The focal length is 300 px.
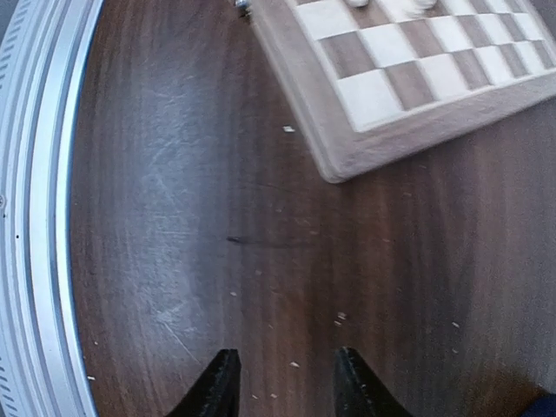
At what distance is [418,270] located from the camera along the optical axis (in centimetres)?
17.7

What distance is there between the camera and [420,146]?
16.0 centimetres

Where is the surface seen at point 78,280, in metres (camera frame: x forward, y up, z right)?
(0.167, -0.051, -0.142)

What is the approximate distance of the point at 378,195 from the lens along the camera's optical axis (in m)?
0.180

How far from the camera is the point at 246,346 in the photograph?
16.9 centimetres

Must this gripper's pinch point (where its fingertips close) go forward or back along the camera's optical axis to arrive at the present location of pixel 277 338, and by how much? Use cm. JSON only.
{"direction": "forward", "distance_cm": 7.8}

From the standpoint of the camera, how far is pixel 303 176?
17.8 cm

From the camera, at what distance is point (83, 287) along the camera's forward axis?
167 millimetres

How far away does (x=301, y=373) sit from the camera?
16.9 centimetres

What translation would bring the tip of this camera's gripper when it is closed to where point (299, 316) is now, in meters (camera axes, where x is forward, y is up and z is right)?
(0.080, -0.013, 0.009)

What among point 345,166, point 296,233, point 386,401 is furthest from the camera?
point 296,233

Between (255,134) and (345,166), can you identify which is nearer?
(345,166)

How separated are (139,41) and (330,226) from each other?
194 millimetres

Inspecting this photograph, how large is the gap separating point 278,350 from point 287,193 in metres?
0.099

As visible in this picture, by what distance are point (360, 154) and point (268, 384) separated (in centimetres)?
15.4

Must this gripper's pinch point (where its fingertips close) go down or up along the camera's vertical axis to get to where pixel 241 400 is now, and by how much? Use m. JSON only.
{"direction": "down", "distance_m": 0.075}

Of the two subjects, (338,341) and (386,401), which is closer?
(386,401)

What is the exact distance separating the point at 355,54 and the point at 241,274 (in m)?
0.151

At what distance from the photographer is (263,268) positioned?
17.3 centimetres

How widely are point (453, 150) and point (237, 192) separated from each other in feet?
0.504

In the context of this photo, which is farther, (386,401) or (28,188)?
(28,188)

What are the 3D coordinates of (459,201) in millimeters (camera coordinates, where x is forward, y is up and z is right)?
(182, 4, 124)

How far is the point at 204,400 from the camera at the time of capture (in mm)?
61

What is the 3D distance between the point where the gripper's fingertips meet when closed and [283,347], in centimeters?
8.5

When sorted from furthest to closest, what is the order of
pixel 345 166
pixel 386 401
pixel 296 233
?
pixel 296 233 > pixel 345 166 > pixel 386 401

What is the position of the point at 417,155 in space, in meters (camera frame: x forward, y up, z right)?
(0.183, 0.035, 0.091)

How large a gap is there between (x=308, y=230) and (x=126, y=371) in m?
0.161
